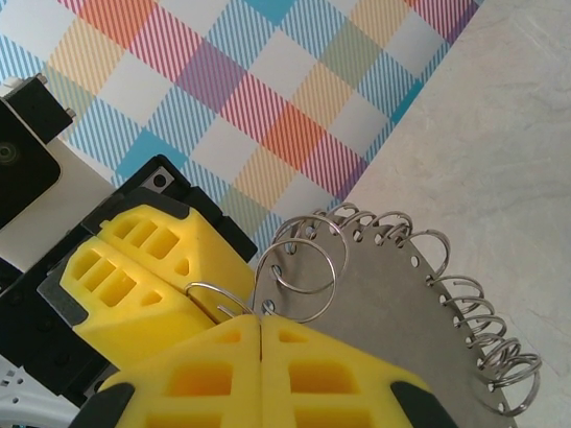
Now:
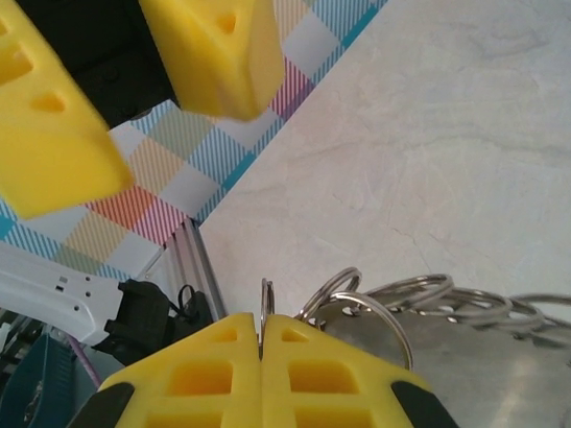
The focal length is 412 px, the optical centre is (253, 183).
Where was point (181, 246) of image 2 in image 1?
hidden
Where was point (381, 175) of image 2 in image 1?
[457, 247]
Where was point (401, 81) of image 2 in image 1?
[461, 148]
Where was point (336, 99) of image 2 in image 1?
[393, 173]
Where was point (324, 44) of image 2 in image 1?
[372, 122]
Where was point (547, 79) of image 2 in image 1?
out of view
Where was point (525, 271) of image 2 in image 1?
out of view
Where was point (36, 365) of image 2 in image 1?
out of view
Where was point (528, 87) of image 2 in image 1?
out of view
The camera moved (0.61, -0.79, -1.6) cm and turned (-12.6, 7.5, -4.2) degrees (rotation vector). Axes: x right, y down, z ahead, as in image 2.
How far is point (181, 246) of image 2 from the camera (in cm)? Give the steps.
Same point in image 1: hidden, so can't triangulate
Depth by eye ≈ 75.5 cm
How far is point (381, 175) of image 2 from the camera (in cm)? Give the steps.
Same point in image 1: (457, 247)
Lens distortion: small
Corrected for the turn = (457, 247) rotated by (12.6, -7.5, 4.2) degrees = (390, 167)
Shift in x = 390 - 381 = 9 px, too small to triangulate
Depth by eye ≈ 47.4 cm
